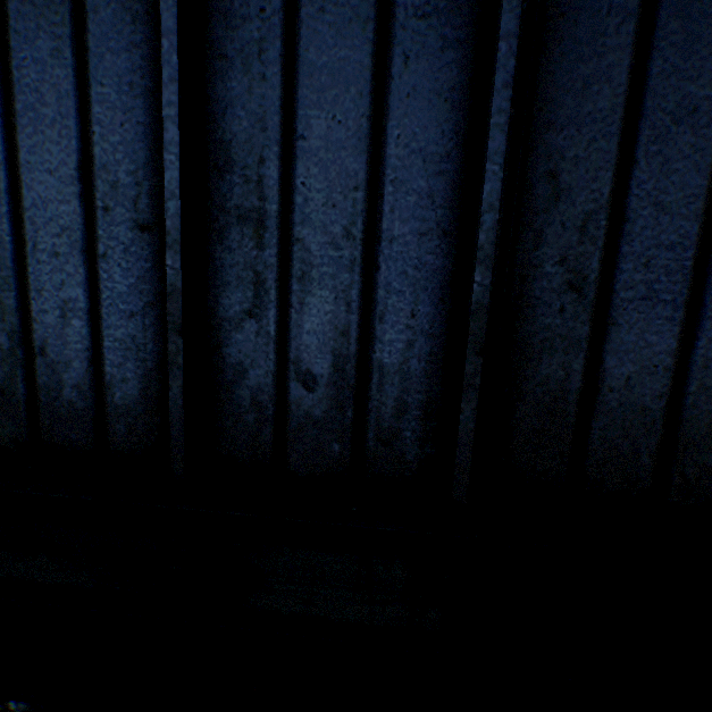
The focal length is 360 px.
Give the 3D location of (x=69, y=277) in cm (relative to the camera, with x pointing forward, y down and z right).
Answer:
(190, -41, -149)

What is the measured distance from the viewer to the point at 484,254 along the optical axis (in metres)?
1.59

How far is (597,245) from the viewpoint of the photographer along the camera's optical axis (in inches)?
65.3

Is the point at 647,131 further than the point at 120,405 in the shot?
No

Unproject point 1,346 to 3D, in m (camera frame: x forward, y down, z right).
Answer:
(1.99, -0.05, -1.93)

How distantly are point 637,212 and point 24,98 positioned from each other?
2.95 meters

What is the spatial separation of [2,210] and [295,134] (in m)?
1.57

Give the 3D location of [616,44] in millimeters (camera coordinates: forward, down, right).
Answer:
(1534, -1324, 1107)

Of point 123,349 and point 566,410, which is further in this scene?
point 123,349

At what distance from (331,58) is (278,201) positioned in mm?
663

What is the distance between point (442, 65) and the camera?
63.0 inches

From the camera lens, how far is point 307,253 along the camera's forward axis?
1775mm

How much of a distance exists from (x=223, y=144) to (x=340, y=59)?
25.9 inches

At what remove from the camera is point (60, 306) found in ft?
6.31

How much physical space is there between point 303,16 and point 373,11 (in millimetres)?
310

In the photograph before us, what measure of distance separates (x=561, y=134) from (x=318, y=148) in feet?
3.58

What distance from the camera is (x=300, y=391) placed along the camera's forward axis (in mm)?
1884

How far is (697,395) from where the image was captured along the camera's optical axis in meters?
1.72

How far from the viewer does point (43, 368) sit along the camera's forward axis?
1.99 meters

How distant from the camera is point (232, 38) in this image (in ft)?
5.43
